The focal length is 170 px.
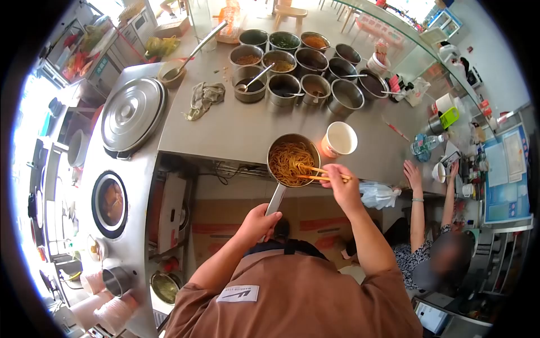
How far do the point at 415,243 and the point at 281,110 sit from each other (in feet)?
3.06

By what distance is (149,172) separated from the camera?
1.992 ft

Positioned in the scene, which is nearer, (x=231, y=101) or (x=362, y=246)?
(x=362, y=246)

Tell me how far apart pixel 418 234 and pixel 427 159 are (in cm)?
41.4

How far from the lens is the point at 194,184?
1272 mm

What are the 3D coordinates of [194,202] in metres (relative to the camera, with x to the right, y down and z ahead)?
(-0.663, 0.237, 1.293)

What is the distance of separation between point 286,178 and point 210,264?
32.9 cm

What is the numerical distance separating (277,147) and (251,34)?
0.60 meters

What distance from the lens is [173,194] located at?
868 mm

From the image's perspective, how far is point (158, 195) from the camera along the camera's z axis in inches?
32.42

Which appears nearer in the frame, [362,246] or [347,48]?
[362,246]

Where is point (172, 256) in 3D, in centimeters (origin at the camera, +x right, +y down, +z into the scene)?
(-82.9, 66.6, 111.2)

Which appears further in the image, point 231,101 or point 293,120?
point 293,120

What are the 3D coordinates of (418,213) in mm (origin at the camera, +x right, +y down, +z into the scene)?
(697, 194, 620)

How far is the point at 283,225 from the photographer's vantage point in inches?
48.92

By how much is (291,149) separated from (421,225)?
73.1 centimetres

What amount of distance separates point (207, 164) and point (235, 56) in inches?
28.55

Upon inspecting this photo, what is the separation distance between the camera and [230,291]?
9.69 inches

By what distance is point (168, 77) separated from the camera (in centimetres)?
65.0

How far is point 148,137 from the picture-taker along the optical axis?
2.005ft

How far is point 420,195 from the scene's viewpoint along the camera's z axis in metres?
0.63
